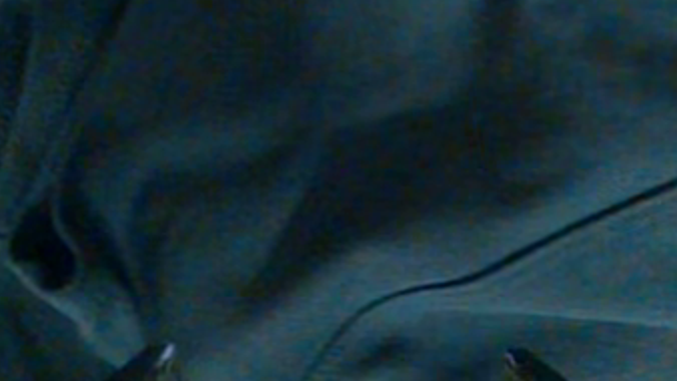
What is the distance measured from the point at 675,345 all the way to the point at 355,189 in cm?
9.5

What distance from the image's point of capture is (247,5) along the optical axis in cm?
16.8

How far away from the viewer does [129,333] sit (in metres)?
0.18

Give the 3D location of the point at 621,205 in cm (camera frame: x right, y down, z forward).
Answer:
(7.1, 0.4, 16.4)

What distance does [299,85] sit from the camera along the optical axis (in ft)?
0.56

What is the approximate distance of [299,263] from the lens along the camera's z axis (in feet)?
0.55

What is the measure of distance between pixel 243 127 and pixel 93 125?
0.131ft

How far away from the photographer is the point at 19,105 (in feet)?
0.56

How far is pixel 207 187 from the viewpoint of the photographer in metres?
0.17

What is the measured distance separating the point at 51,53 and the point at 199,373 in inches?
3.68

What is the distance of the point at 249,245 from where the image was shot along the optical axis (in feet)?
0.56

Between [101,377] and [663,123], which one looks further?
[101,377]

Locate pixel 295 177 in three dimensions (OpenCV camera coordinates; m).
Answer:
(-0.011, -0.004, 0.171)

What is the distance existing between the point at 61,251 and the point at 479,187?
0.11 meters

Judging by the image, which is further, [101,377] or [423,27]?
[101,377]

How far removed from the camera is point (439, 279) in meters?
0.17

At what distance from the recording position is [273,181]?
0.17 meters

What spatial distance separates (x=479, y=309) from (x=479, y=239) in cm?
2.0

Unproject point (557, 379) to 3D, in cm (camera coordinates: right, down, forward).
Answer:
(2.7, 2.3, 8.2)

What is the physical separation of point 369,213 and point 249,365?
0.169ft
